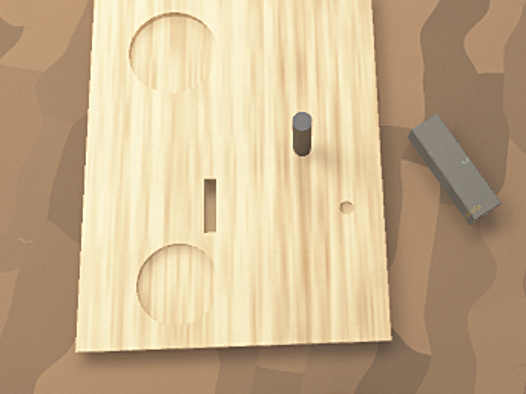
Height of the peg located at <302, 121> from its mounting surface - 0.05 m
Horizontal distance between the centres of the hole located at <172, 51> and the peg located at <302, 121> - 0.10 m
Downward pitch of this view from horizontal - 77°
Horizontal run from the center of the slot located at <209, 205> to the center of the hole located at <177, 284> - 0.05 m
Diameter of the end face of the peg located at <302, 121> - 0.01 m
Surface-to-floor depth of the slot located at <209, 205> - 0.01 m
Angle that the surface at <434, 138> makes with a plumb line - 90°
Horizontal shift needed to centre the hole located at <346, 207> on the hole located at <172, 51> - 0.14 m
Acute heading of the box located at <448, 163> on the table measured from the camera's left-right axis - 58°
